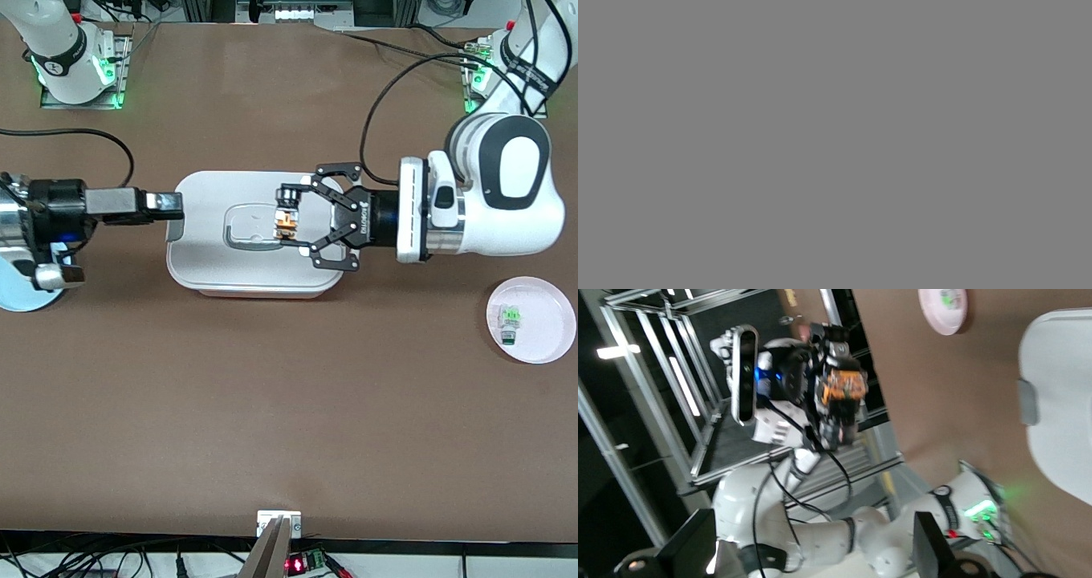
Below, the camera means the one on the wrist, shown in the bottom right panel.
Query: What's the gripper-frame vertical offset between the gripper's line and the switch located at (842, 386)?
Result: 4.8 centimeters up in the wrist view.
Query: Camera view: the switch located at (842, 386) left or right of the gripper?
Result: Right.
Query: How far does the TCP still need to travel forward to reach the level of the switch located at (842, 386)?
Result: Approx. 19.5 centimeters.
